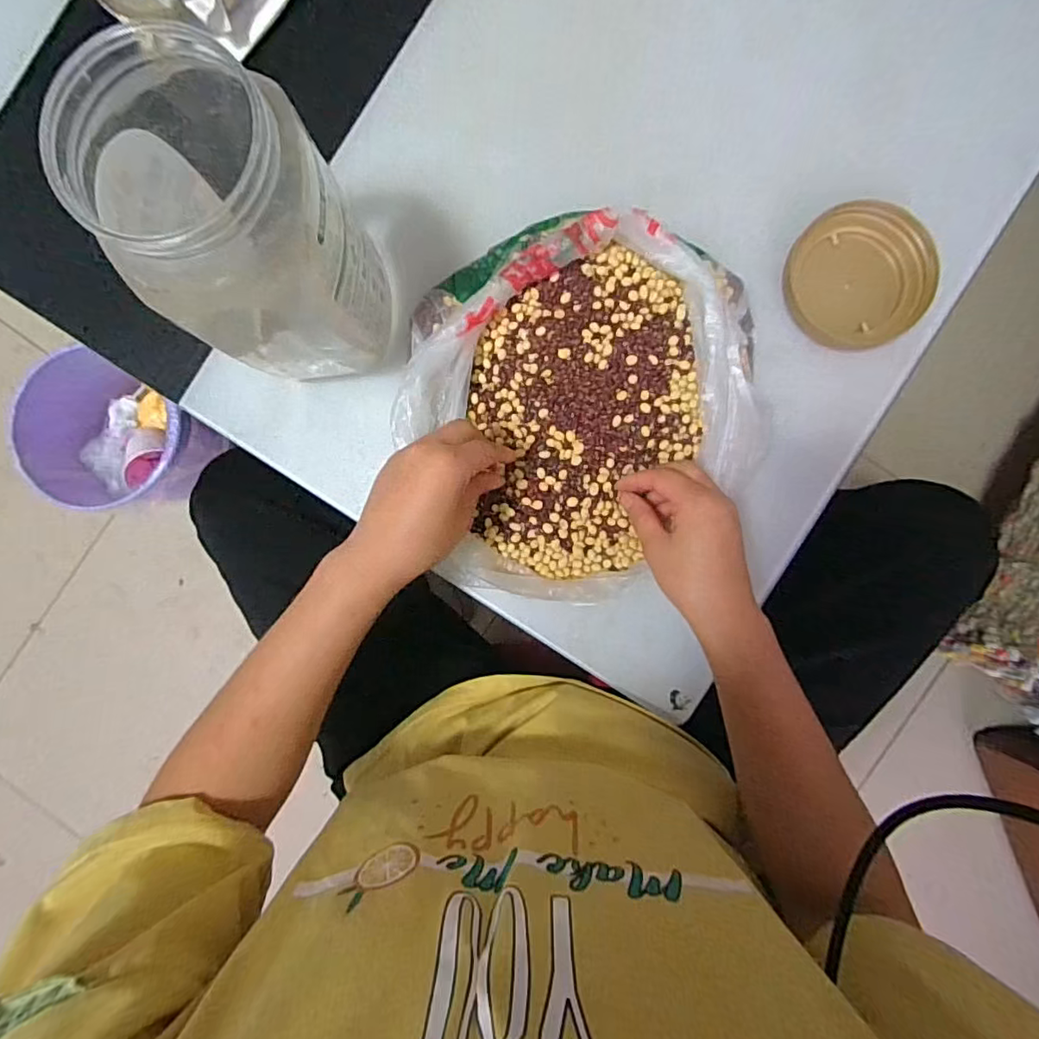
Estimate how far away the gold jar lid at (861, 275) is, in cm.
45.2
